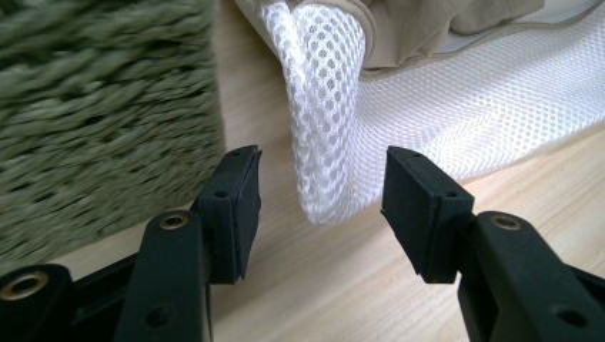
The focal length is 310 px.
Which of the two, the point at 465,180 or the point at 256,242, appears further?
the point at 465,180

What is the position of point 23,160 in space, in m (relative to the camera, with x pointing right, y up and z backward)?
(-0.067, 0.003, -0.073)

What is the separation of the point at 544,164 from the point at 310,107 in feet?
0.519

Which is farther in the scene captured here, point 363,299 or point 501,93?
point 501,93

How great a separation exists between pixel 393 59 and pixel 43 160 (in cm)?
16.0

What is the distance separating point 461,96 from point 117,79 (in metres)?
0.184

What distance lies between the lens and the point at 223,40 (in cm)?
18.1

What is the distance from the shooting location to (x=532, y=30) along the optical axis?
202 millimetres

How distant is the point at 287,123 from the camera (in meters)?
0.168

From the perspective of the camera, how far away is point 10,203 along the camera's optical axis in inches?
3.34

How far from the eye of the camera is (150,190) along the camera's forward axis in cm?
11.9

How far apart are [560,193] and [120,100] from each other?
216 millimetres

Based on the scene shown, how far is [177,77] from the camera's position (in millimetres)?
74

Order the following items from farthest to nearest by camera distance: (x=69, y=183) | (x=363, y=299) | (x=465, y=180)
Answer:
(x=465, y=180)
(x=363, y=299)
(x=69, y=183)

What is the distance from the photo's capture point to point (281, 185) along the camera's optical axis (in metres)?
0.155

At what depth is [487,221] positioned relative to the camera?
70 millimetres

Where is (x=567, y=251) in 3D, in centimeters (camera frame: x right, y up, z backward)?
(13.9, -4.2, -16.2)

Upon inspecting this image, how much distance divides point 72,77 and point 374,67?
151 mm

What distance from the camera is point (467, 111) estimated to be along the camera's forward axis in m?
0.184

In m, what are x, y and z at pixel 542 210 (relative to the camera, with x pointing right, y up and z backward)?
(0.132, -0.021, -0.168)

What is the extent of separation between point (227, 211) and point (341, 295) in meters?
0.087

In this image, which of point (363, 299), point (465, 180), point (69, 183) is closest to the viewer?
point (69, 183)

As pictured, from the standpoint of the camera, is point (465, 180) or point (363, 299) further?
point (465, 180)
